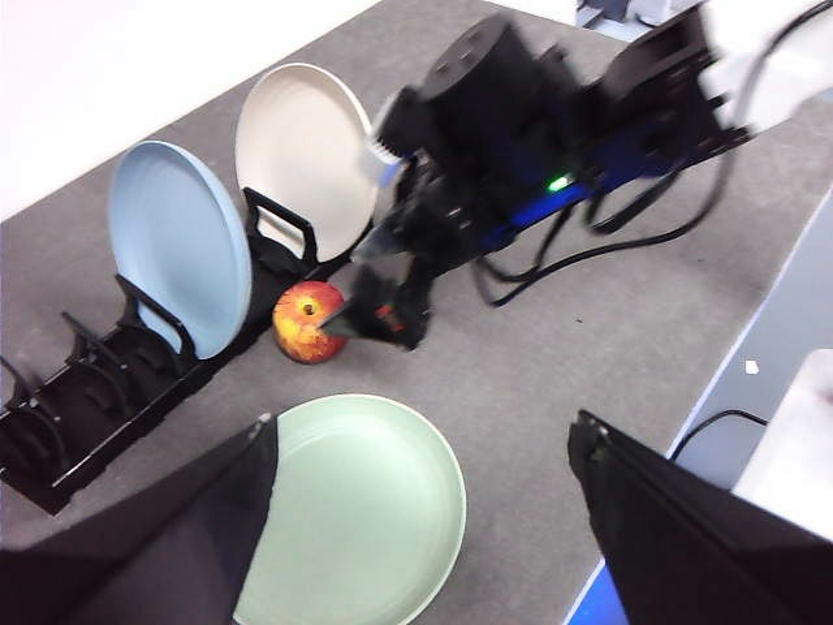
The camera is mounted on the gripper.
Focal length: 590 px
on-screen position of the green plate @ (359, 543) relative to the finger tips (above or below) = below
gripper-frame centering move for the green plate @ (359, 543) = left by 0.051 m / down by 0.257 m
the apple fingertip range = 0.425 m
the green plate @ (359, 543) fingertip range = 0.365 m
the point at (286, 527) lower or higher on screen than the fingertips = lower
